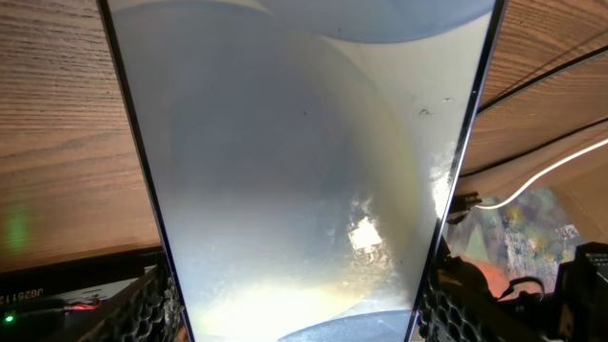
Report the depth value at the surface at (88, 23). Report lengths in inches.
4.0 inches

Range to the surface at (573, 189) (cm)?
79.0 centimetres

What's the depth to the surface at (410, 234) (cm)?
9.1 centimetres

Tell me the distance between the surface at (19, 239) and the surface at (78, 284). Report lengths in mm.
84 millimetres

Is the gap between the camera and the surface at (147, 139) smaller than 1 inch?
no

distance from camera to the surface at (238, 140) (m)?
0.076 metres

